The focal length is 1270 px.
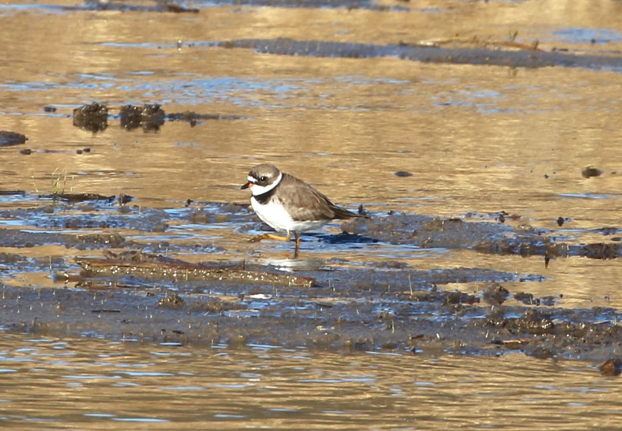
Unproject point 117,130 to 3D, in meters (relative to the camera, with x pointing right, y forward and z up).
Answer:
(-2.25, 14.71, 0.98)

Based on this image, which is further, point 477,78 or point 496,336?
point 477,78

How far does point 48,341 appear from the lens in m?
7.04

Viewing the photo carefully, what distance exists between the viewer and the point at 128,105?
15.2 meters

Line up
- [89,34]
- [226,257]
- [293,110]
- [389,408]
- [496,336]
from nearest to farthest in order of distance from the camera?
[389,408]
[496,336]
[226,257]
[293,110]
[89,34]

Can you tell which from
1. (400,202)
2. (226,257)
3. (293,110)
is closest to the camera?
(226,257)

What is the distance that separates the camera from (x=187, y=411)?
587 cm

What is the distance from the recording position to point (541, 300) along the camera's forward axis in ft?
26.3

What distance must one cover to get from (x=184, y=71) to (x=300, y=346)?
41.2ft

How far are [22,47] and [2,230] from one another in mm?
12568

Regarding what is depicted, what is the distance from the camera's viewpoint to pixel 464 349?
7.05 m

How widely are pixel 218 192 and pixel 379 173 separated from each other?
6.09ft

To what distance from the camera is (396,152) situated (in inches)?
543

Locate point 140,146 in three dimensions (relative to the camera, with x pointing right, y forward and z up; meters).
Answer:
(-1.84, 13.73, 0.74)

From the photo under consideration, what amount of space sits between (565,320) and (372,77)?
12.0m

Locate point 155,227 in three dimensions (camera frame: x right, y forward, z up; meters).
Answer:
(-1.22, 9.99, -0.09)

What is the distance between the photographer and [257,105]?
16547 mm

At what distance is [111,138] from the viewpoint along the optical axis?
14.2 meters

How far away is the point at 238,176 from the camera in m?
12.3

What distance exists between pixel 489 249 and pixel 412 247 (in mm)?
580

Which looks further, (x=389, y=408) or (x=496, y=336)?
(x=496, y=336)

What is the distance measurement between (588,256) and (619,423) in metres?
3.67

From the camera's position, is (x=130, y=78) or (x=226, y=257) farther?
(x=130, y=78)
